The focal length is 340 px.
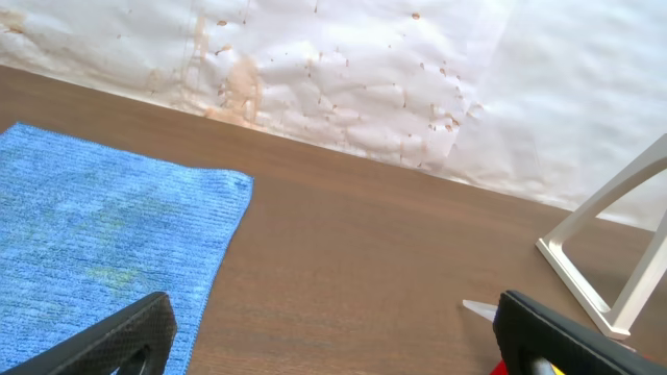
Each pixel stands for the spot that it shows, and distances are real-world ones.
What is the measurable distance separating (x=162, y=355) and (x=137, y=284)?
218 millimetres

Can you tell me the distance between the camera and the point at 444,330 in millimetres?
331

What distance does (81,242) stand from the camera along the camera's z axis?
30.0 cm

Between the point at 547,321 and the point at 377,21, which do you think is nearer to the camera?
the point at 547,321

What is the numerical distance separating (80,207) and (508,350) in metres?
0.386

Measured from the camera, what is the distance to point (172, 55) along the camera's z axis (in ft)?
1.850

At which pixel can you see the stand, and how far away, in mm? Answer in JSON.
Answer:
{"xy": [574, 283], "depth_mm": 443}

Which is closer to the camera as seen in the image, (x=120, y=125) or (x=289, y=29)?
(x=120, y=125)

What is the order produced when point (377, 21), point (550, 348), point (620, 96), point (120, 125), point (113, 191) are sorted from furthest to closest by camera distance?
point (620, 96)
point (377, 21)
point (120, 125)
point (113, 191)
point (550, 348)

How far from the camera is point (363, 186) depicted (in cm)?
54.0

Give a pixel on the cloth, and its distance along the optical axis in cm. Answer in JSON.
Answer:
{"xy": [94, 240], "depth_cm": 30.6}

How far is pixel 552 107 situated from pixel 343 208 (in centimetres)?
44.3

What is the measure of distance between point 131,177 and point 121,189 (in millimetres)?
25

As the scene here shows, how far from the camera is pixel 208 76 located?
580mm

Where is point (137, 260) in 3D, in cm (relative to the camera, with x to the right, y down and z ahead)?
(-16.9, 6.5, 30.0)

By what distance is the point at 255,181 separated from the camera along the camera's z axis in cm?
46.8

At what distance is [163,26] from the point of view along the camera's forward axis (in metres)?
0.544

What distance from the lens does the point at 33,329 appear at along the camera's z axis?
0.753 feet

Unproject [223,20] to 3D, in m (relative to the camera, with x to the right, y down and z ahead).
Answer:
(-0.165, -0.270, 0.540)
